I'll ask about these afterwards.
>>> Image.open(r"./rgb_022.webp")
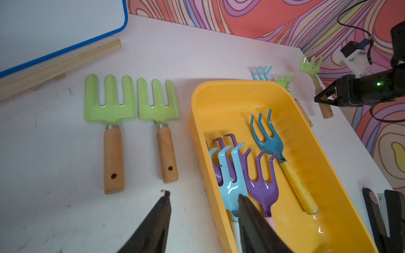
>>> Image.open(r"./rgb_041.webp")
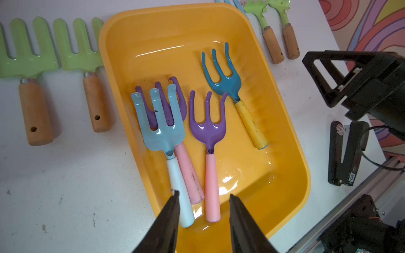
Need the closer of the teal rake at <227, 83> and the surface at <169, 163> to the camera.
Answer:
surface at <169, 163>
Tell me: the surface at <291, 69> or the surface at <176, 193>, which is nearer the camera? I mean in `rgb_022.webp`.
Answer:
surface at <176, 193>
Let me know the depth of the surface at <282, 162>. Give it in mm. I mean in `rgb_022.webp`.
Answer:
303
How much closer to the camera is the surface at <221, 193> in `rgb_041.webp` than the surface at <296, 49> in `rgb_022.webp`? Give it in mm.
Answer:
378
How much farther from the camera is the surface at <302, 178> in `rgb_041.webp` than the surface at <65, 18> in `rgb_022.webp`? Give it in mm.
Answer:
65
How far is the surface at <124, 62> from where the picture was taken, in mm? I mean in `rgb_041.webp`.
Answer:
240
